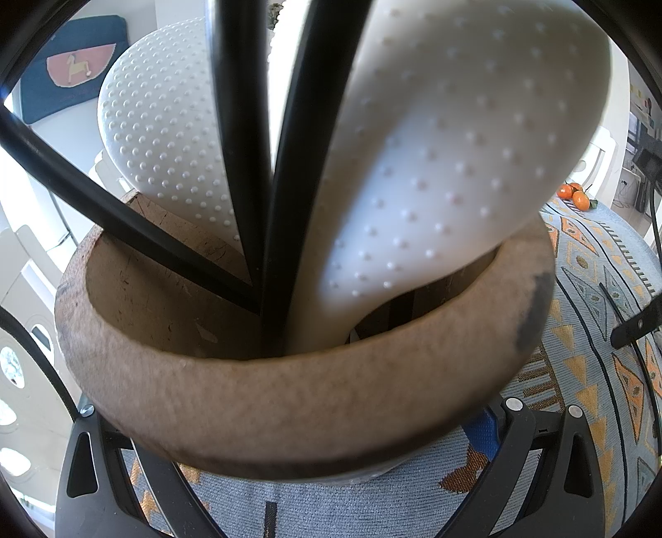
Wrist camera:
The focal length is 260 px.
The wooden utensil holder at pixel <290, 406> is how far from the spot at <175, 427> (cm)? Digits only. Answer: 2.4
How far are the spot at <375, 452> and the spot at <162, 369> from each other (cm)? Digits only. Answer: 4.5
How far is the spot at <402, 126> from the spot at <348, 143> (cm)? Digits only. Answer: 1.2
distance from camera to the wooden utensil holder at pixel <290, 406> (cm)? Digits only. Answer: 4.0
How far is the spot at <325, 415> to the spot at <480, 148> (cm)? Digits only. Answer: 5.6
